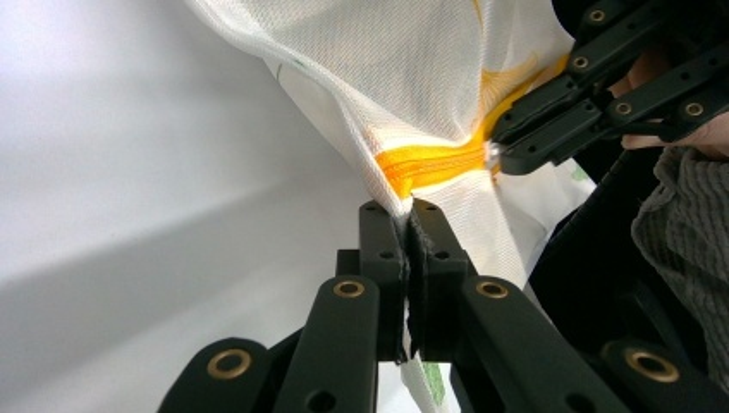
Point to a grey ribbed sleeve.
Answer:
(686, 233)

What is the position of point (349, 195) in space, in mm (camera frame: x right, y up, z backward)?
(-8, 6, -191)

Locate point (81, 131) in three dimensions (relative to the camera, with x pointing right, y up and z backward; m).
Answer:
(-0.091, 0.024, -0.119)

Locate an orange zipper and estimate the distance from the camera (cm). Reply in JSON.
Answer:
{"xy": [430, 160], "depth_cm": 13.0}

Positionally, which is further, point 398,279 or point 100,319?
point 100,319

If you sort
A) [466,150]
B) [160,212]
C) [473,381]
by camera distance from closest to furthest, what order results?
[473,381], [160,212], [466,150]

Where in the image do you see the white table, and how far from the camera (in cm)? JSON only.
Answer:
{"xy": [147, 172], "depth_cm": 12.8}

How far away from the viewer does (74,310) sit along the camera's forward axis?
10.3cm

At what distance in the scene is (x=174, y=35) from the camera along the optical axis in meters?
0.156

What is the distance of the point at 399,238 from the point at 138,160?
0.312ft

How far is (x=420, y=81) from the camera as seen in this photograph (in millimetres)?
150

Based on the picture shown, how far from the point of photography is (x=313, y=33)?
0.137 meters

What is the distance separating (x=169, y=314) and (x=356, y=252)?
70 mm

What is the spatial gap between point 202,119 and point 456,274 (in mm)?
122

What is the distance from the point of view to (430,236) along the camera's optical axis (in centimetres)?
8.6

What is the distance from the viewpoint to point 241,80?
0.171m

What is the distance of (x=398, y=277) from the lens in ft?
0.256

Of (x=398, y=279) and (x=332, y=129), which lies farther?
(x=332, y=129)

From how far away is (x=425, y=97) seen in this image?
151 millimetres

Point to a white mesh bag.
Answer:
(404,78)

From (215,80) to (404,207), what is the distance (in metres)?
0.111
